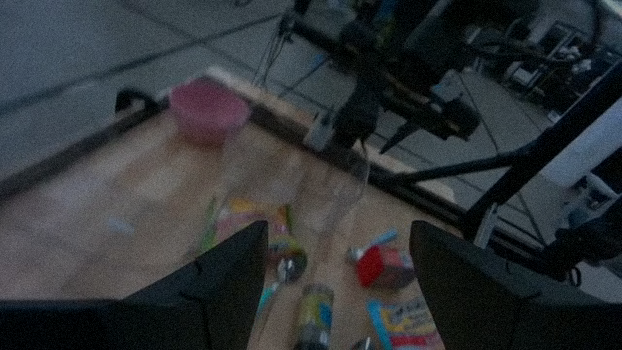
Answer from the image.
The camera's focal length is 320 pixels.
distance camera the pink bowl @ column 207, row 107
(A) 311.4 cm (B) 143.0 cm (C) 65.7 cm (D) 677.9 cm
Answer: (C)
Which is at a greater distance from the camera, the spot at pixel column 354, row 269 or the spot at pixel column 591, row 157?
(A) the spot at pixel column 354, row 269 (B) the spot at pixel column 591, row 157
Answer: (B)
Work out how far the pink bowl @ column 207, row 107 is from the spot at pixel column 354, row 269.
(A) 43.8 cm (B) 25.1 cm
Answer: (A)
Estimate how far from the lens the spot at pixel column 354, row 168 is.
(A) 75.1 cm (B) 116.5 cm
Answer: (A)
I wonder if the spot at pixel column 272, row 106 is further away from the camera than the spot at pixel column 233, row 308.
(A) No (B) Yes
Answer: (B)
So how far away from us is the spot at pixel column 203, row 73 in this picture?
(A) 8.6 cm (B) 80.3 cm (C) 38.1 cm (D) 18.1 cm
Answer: (B)
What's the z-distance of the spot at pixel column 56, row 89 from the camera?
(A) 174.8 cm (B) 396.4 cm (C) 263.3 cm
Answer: (A)
